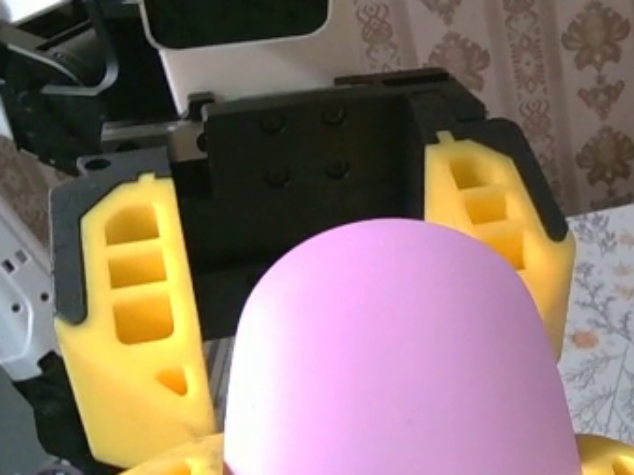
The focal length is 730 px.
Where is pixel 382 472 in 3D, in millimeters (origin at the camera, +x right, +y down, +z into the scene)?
(7, 25, 79)

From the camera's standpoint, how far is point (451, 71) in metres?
0.73

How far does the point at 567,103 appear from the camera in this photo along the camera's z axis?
2.419 feet

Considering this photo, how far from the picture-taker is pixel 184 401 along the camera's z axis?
0.13 metres

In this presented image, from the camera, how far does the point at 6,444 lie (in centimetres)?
68.4

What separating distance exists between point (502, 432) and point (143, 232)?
0.10 meters

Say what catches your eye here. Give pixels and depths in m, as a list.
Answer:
- case (397, 442): 0.081 m

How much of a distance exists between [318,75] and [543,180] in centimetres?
6.7

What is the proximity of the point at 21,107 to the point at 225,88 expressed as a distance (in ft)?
0.47

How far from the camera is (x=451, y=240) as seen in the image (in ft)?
0.32

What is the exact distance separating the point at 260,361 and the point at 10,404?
717 mm

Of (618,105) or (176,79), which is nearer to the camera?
(176,79)

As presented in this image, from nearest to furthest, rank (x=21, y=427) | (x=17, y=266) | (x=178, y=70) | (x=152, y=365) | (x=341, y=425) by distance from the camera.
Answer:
(x=341, y=425) → (x=152, y=365) → (x=178, y=70) → (x=17, y=266) → (x=21, y=427)

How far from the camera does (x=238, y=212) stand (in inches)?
7.67

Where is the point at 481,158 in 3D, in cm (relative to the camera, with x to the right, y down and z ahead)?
(3.9, -1.9, 17.0)

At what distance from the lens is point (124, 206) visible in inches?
6.26

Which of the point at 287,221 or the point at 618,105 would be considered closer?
the point at 287,221

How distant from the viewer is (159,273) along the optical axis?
0.15 metres
